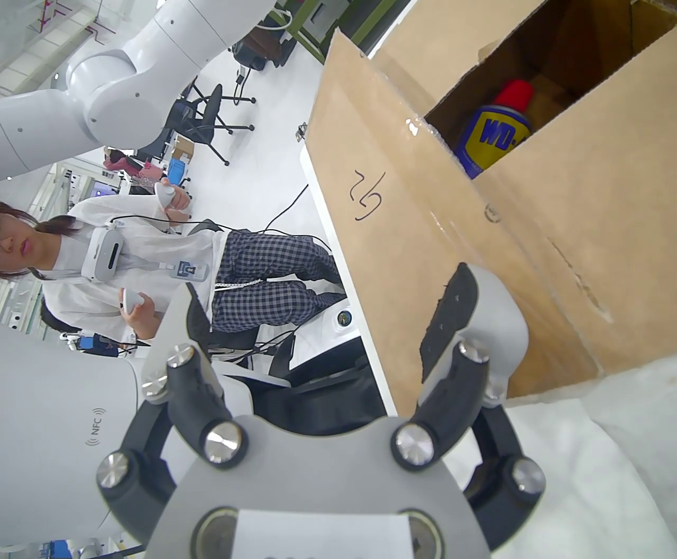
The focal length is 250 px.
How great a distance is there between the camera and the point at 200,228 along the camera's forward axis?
0.979 metres

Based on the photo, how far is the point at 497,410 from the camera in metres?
0.073

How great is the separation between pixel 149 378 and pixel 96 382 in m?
0.315

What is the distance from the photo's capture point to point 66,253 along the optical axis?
65.3 centimetres

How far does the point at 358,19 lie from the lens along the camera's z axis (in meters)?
1.319

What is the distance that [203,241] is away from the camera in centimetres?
89.4

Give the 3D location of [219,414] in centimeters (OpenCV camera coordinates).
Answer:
(-2.8, 3.9, 6.5)

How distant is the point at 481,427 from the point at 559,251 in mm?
91

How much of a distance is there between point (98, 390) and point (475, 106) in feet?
1.649

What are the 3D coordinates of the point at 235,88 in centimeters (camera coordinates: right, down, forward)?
(-105.1, -207.2, 282.1)

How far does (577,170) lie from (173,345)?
0.183m

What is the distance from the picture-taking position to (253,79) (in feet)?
8.709

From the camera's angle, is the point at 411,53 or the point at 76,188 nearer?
the point at 411,53

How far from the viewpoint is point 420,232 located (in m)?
0.150

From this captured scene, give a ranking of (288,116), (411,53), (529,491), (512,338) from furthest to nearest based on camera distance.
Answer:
(288,116) → (411,53) → (512,338) → (529,491)

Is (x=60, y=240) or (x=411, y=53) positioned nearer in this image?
(x=411, y=53)

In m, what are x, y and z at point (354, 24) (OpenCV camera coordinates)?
(0.161, -1.382, 1.340)

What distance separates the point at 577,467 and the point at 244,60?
11.046 ft

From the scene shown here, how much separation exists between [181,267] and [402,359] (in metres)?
0.845

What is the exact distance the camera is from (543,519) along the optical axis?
19.3 cm

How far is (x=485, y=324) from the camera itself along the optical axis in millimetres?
77

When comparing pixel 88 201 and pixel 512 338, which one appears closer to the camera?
pixel 512 338

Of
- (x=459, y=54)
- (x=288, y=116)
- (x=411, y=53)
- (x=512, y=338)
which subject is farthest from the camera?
(x=288, y=116)
